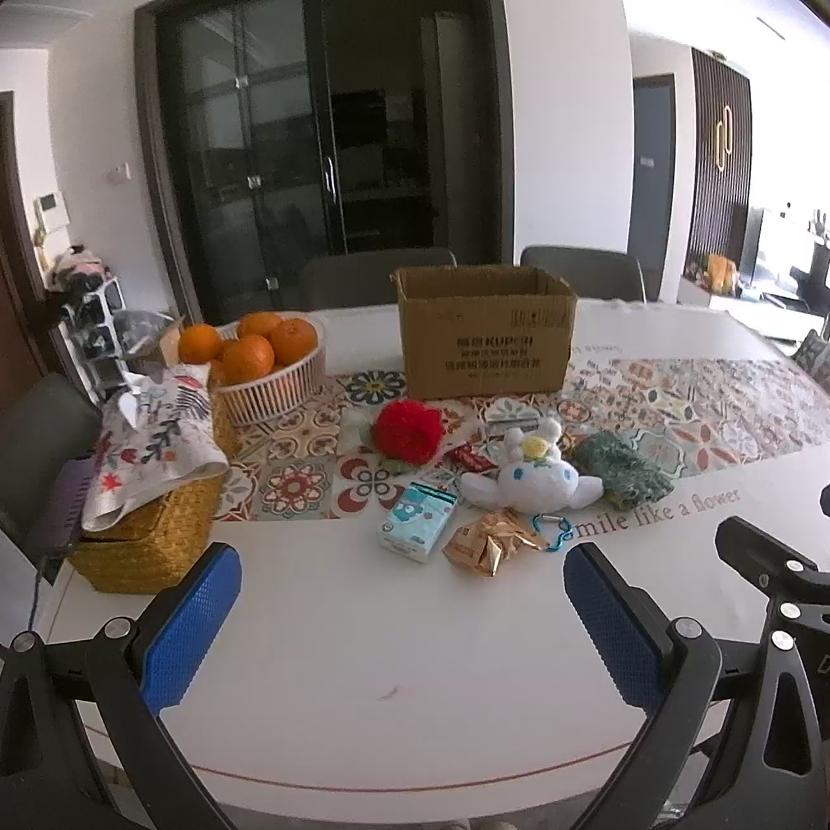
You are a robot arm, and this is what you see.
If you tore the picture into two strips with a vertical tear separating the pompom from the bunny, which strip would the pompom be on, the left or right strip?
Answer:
Left
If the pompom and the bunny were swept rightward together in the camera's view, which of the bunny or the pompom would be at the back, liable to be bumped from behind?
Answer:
The pompom
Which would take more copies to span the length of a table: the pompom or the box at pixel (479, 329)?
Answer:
The pompom
